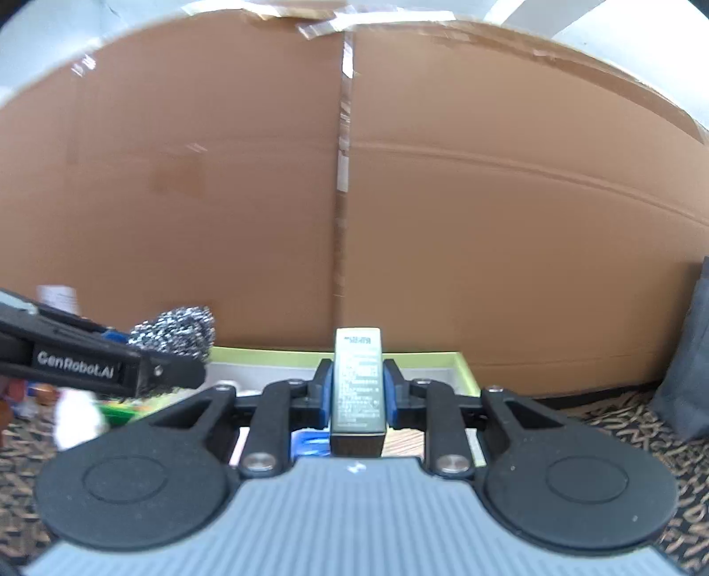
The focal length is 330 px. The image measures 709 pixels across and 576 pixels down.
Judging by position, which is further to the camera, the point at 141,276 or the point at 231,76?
the point at 141,276

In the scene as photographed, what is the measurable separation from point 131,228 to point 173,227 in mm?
57

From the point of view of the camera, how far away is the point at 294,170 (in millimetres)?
298

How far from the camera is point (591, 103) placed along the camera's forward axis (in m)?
0.258

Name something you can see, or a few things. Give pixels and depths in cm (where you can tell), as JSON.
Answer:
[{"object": "small printed cardboard box", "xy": [358, 380], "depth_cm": 11.9}, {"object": "patterned carpet", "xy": [611, 425]}]

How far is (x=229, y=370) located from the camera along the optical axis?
0.329 m

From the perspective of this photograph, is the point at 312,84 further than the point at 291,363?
No

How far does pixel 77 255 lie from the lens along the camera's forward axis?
0.305m

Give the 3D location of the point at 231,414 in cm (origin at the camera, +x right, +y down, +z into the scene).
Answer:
(-3.3, 3.4, 8.0)

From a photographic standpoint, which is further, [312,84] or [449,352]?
[449,352]

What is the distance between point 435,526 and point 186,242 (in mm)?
341

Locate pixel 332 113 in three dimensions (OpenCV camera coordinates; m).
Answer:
(-0.022, -0.165, 0.282)

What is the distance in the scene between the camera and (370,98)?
27.4 centimetres

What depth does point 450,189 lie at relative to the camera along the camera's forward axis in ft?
0.970

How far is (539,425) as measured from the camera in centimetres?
7.1

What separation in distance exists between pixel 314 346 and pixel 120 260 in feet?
0.820

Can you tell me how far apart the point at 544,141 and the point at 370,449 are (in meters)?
0.330

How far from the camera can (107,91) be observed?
0.257 metres
